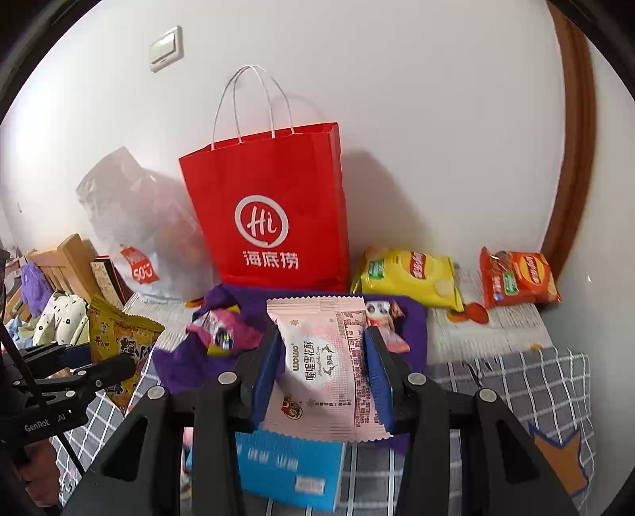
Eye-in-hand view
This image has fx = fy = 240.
the spot at (235, 251) distance from lens: 15.0 inches.
the spot at (239, 420) observed depth: 2.4 inches.
direct distance the spot at (195, 372)–the spot at (235, 251): 7.8 inches.
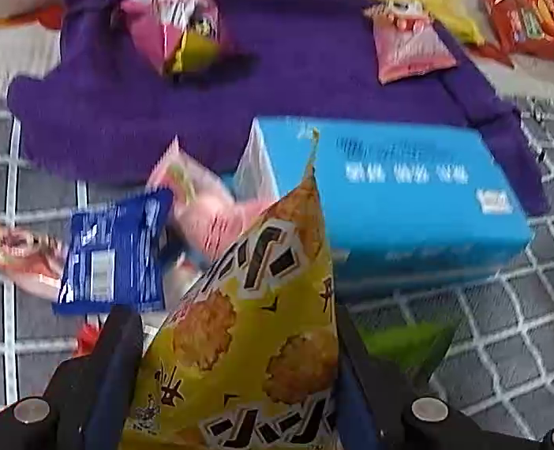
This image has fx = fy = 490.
the spot at (548, 10) distance from lens: 22.1 inches.
the spot at (499, 411) observed depth: 9.4 inches.
direct distance the spot at (166, 208)–the spot at (247, 4): 10.5 inches.
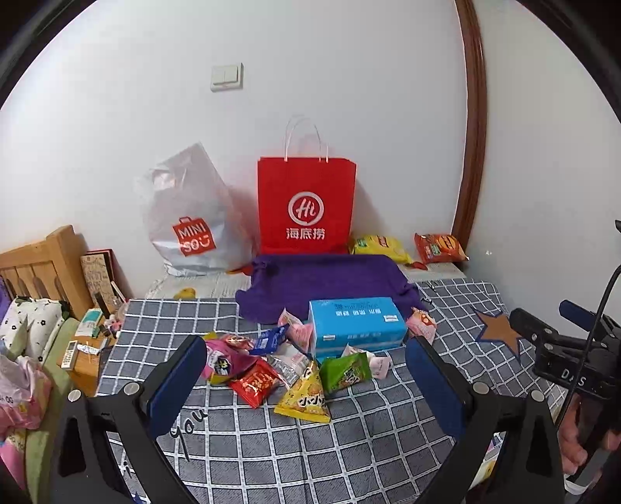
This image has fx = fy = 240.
the spot at (375, 418) distance from lens: 10.5 inches.
the spot at (304, 246) observed depth: 24.0 inches.
direct distance the spot at (124, 142)–the spot at (304, 246): 25.4 inches.
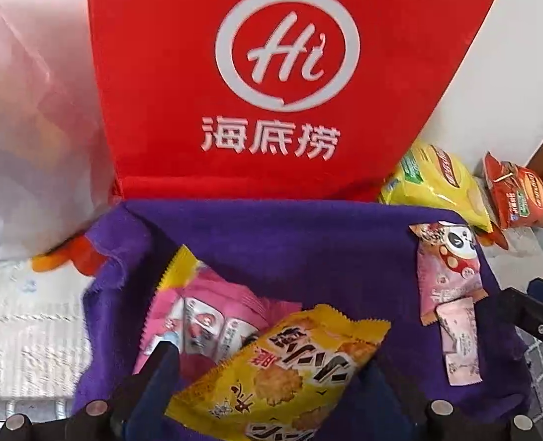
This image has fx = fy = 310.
the spot at (107, 42) distance from lens: 5.2 inches.
the spot at (479, 357) observed depth: 8.2 inches.
direct distance the spot at (182, 436)–the spot at (131, 185): 7.1 inches.
